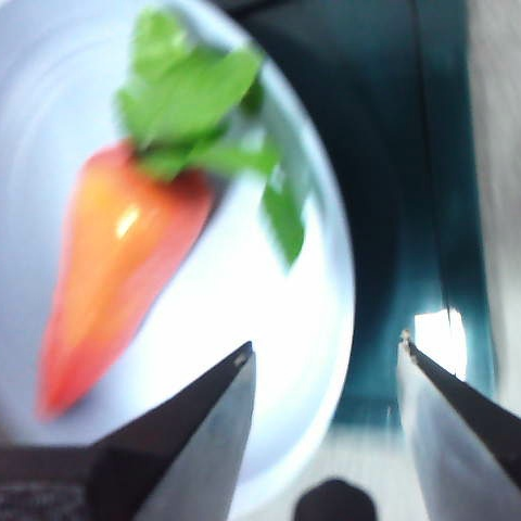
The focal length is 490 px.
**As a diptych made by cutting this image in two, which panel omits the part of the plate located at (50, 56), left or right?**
Right.

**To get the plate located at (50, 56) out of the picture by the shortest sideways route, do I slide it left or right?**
Left.

